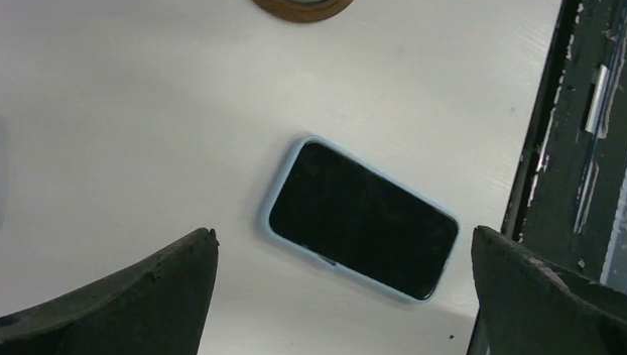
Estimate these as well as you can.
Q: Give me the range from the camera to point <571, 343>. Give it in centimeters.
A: Maybe 8 cm.
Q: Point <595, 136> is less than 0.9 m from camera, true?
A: yep
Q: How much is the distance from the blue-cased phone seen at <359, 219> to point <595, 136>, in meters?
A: My estimate is 0.27 m.
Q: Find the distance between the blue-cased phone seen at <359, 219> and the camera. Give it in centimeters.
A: Estimated at 31 cm.
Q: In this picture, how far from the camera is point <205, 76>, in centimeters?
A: The camera is 28 cm from point <205, 76>.
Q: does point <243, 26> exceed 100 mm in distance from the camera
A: yep
